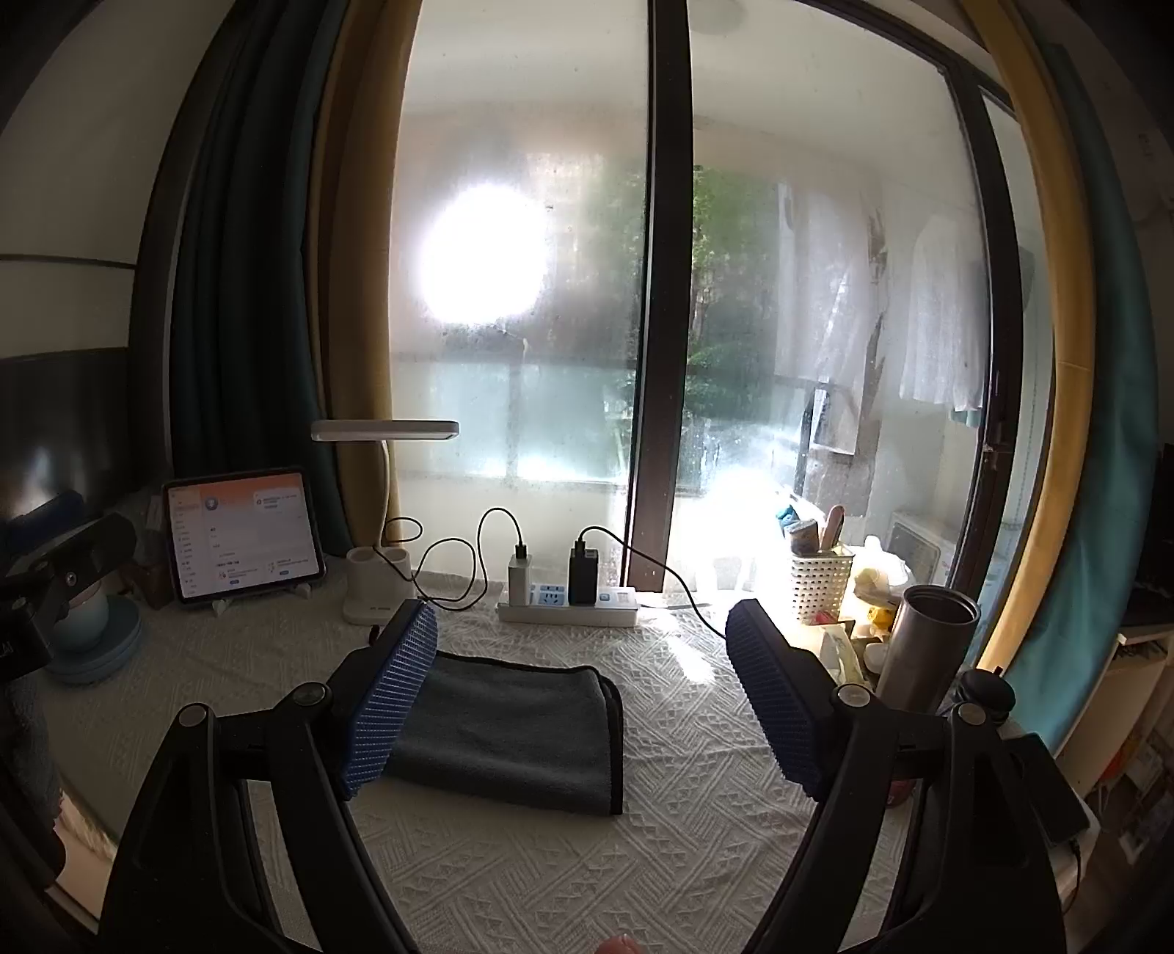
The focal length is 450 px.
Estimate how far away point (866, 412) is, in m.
0.728
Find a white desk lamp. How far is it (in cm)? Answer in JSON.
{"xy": [376, 591], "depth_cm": 55.5}
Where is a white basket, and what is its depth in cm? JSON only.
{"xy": [817, 581], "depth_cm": 53.6}
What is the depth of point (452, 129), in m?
0.621
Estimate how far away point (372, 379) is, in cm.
57.0
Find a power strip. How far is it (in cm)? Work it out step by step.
Pixel: (617, 607)
Edges: (497, 602), (638, 608)
Span in pixels = √((638 - 497)² + (608 - 602)²) = 141 px
True span ≈ 18.8 cm
Distance from the camera = focal length · true span / span in pixels = 450 · 18.8 / 141 = 60.0 cm
